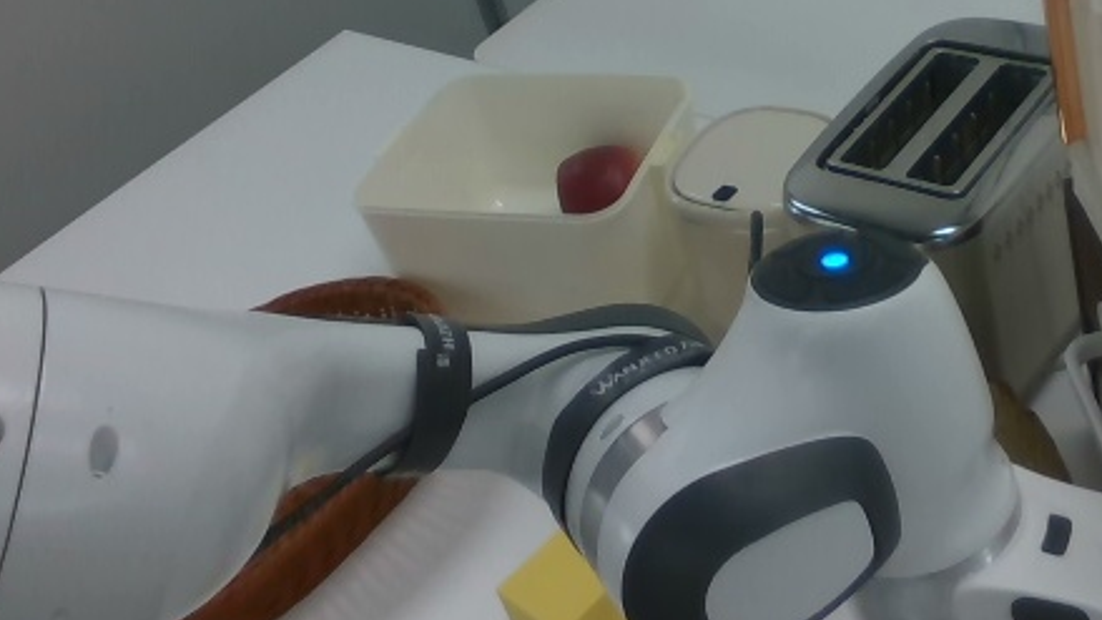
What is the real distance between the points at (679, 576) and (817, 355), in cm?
9.5
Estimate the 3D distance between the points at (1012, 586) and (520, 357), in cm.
22.3
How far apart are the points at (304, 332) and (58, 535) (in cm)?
13.7
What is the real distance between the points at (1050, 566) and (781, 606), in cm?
12.5
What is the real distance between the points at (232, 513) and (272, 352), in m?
0.062
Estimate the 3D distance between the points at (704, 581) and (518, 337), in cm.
14.8
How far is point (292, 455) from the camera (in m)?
0.516
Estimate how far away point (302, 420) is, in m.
0.531
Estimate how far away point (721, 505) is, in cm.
56.0
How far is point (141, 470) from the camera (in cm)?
45.3
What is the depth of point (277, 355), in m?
0.524
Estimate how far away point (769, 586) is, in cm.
56.5
